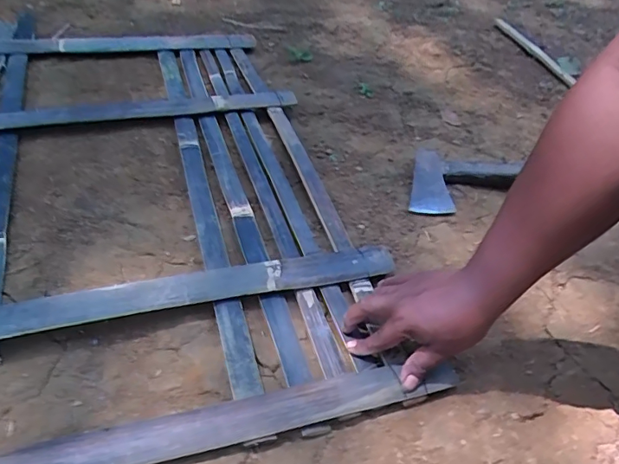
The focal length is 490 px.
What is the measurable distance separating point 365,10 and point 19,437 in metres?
1.144

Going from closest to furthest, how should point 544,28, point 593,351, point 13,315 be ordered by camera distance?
1. point 13,315
2. point 593,351
3. point 544,28

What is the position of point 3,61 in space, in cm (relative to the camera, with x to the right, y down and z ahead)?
(-55.7, -31.1, 90.0)

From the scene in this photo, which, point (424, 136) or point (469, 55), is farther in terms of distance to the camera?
point (469, 55)

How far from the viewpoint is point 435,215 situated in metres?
0.736

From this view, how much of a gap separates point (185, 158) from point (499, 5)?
105.3 centimetres

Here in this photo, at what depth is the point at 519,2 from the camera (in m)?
1.376

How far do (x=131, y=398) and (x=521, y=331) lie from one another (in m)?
0.453

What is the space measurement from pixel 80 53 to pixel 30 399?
0.706m

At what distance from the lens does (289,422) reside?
1.554 ft

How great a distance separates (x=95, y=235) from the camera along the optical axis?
65.1cm

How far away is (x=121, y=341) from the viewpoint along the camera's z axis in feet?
1.799

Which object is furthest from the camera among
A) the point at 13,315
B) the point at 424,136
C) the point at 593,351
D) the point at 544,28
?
the point at 544,28

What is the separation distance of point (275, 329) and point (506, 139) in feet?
1.908

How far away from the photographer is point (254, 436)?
1.515ft

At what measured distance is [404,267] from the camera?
668 mm

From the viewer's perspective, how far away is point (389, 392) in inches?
19.78

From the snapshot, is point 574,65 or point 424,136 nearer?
point 424,136

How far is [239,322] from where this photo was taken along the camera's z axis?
0.553m

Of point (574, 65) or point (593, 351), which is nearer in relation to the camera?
point (593, 351)

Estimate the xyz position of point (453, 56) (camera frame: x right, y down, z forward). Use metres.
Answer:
(0.314, -0.383, 1.082)

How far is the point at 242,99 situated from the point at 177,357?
1.656 ft

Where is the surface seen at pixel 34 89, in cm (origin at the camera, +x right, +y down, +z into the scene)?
(-48.5, -25.1, 87.2)
